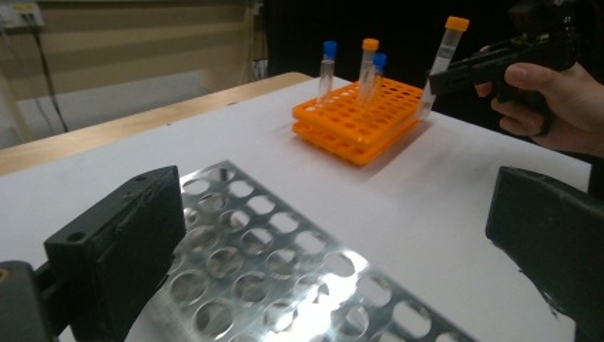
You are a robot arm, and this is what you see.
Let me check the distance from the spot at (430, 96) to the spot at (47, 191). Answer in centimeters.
42.2 centimetres
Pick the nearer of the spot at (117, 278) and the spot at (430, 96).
the spot at (117, 278)
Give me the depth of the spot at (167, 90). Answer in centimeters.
165.9 centimetres
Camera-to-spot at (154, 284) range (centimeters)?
7.4 centimetres
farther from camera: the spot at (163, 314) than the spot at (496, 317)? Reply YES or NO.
NO
